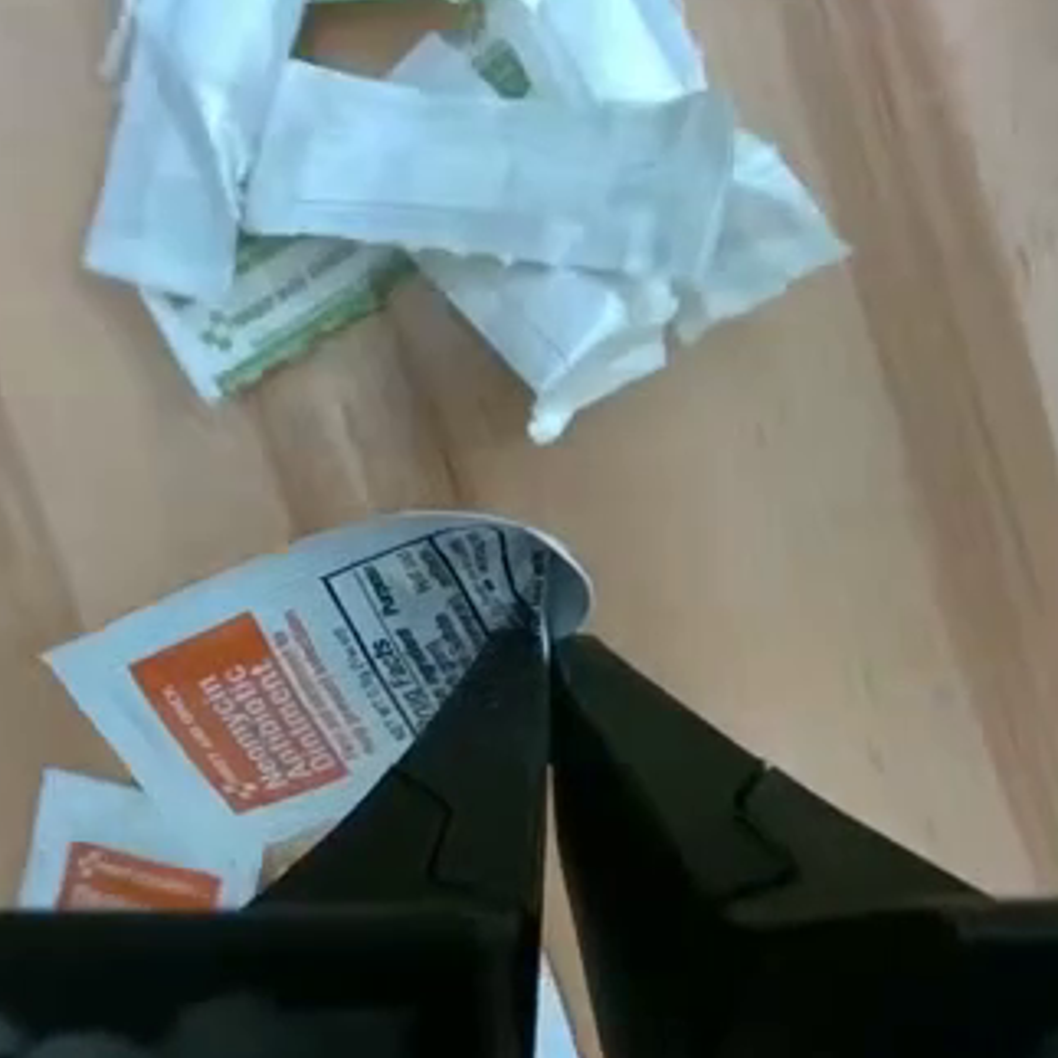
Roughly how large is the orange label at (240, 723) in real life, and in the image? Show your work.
Real size ≈ 2.4 cm
Edges: (188, 639), (286, 797)
Size in pixels = √((286 − 188)² + (797 − 639)²) = 186 px
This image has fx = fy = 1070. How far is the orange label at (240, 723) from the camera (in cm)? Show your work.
Distance = focal length × real size ÷ size in pixels = 1070 × 2.4 ÷ 186 = 13.8 cm
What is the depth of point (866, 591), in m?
0.14
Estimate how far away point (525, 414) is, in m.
0.14
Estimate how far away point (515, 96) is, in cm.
12.9
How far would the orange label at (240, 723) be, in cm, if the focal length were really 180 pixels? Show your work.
Distance = focal length × real size ÷ size in pixels = 180 × 2.4 ÷ 186 = 2.3 cm
